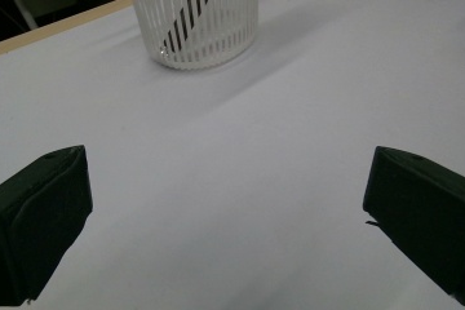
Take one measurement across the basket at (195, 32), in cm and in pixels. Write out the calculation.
Physical size: about 11.6 cm
Opposite edges: (142, 34), (255, 34)
Size in the image = 255 - 142 = 113 px
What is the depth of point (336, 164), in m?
0.195
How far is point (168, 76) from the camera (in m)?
0.280
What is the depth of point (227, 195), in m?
0.185
